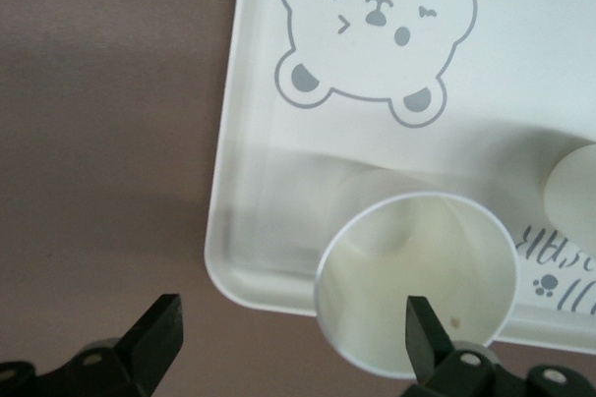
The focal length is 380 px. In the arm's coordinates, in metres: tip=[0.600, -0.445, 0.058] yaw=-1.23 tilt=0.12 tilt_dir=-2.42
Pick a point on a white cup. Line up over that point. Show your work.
White cup: at (420, 242)
Where the gripper would land: (295, 258)
Offset right in the picture: about 0.073 m
Offset up in the picture: about 0.009 m
Picture right, in the arm's axes = (cos(yaw), sin(yaw)) = (cos(-1.23), sin(-1.23)) = (0.334, -0.942)
Picture up, in the arm's axes = (-sin(yaw), cos(yaw)) = (0.942, 0.334)
Move = offset right * picture right + offset up * picture up = 0.073 * (0.334, -0.942) + 0.009 * (0.942, 0.334) = (0.033, -0.066) m
Target = tip + move = (0.600, -0.445) + (0.033, -0.066) = (0.633, -0.511) m
Length of the move = sqrt(0.033^2 + (-0.066)^2) = 0.074 m
Lined up before the move (within 0.02 m)? 0.074 >= 0.02, so no
